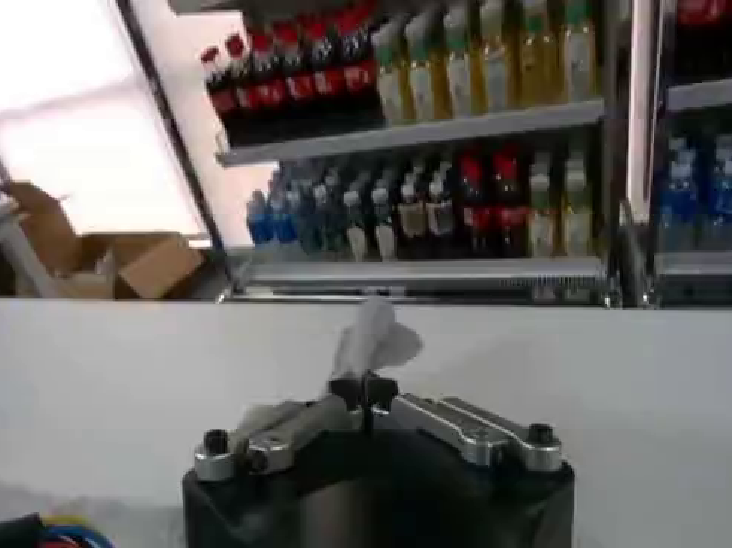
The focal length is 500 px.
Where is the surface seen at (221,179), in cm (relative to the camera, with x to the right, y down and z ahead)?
(-62.2, -40.5, 210.7)

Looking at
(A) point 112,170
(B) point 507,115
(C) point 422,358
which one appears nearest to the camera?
(C) point 422,358

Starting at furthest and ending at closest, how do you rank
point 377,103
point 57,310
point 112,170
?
point 112,170, point 377,103, point 57,310

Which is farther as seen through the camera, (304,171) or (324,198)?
(304,171)

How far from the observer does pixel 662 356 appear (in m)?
0.285

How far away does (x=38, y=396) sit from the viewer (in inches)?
15.26

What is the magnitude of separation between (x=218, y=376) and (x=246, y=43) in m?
1.071

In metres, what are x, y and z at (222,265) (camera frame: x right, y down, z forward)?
(-0.671, -0.037, 2.293)

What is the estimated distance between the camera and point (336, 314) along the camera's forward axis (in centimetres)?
39.5

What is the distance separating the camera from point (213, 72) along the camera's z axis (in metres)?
1.181

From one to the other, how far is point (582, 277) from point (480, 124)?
38.0 cm

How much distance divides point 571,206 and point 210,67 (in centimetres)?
89.0

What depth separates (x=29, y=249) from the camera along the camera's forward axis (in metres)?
1.160

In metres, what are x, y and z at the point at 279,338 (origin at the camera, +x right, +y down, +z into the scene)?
(-0.068, 0.051, 0.384)

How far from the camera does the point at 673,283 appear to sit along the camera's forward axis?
37.98 inches

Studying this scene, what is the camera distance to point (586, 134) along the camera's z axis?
1112 mm

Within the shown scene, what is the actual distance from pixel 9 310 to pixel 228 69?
2.663ft

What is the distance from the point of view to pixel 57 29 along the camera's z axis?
6.502 feet

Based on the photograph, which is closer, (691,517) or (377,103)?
(691,517)

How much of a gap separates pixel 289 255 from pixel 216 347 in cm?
98.5

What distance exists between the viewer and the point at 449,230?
115.9 cm

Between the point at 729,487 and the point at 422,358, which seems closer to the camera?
the point at 729,487

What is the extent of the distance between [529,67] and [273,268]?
0.800 metres
